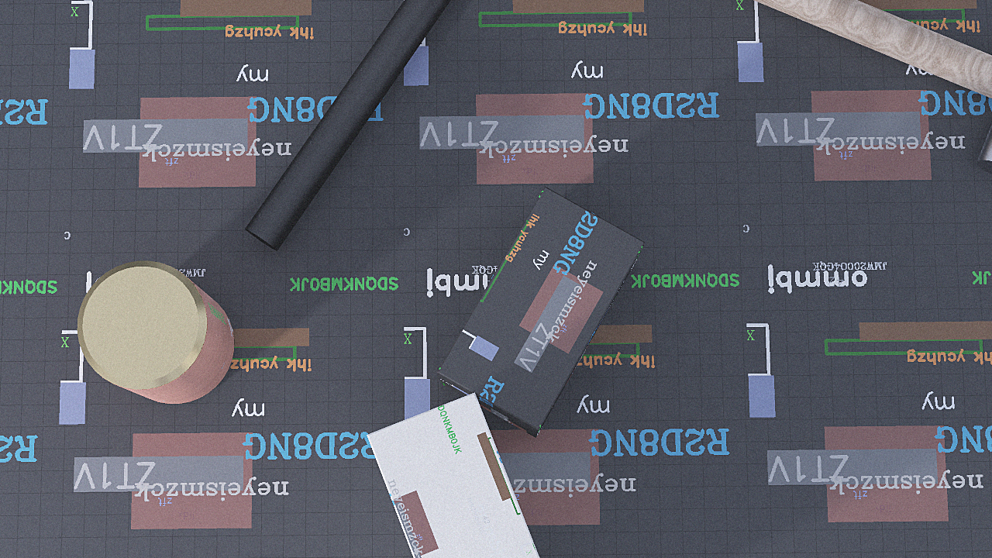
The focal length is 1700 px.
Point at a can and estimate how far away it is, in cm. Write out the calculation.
Location: (155, 332)
Opposite edges: (128, 389), (185, 275)
Size in pixels = √((185 − 128)² + (389 − 275)²) = 127 px
Real size ≈ 7.2 cm
Depth = focal length × real size ÷ size in pixels = 1700 × 7.2 ÷ 127 = 96.4 cm
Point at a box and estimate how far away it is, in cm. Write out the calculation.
Location: (540, 311)
Opposite edges: (489, 282), (591, 340)
Size in pixels = √((591 − 489)² + (340 − 282)²) = 117 px
Real size ≈ 6.9 cm
Depth = focal length × real size ÷ size in pixels = 1700 × 6.9 ÷ 117 = 100.3 cm
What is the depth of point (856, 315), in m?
1.078
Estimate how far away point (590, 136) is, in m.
1.096
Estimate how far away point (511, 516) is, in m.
0.856
